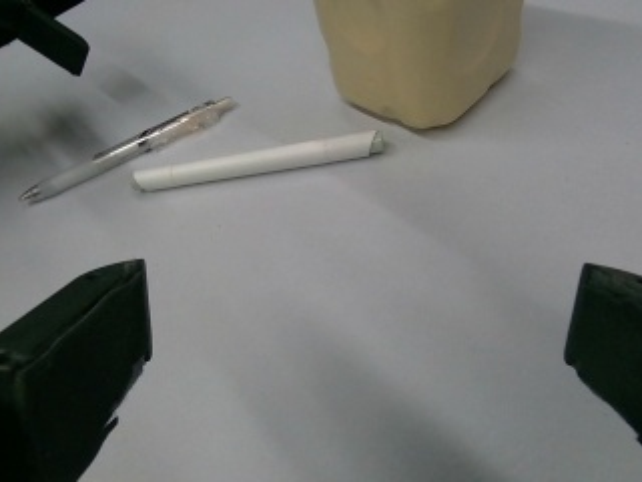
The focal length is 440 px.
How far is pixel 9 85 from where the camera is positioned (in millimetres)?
405

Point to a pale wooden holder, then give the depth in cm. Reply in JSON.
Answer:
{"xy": [420, 51], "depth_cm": 18.5}

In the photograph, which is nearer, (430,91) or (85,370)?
(85,370)

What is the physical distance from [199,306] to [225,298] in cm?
1.3

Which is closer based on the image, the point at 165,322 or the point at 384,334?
the point at 384,334

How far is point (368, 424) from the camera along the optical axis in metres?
0.150

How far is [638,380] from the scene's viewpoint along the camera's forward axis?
0.074m

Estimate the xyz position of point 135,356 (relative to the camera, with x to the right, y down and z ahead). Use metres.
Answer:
(-0.033, 0.021, 0.077)

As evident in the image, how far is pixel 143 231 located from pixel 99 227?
3.3 cm

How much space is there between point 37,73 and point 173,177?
27.4 cm

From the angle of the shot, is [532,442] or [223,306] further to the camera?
[223,306]

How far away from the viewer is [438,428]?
144mm

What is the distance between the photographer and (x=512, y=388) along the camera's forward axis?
0.146 meters

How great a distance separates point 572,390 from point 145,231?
0.680 ft

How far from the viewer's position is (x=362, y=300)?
17.9 centimetres

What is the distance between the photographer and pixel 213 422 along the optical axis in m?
0.163

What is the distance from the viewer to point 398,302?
6.87 inches

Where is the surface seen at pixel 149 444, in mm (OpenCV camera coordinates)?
(-65, 78, 164)
